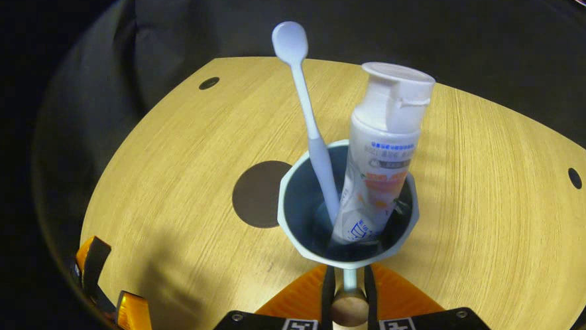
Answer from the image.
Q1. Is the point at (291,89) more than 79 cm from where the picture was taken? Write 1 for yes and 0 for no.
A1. 0

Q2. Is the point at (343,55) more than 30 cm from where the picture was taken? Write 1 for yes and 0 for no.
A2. 1

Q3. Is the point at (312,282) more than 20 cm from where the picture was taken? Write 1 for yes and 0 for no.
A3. 0

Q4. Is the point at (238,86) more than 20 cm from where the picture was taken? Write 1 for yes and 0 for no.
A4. 1

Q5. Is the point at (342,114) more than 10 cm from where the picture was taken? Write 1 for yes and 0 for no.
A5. 1

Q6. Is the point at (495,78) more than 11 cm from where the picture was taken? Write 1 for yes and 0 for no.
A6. 1

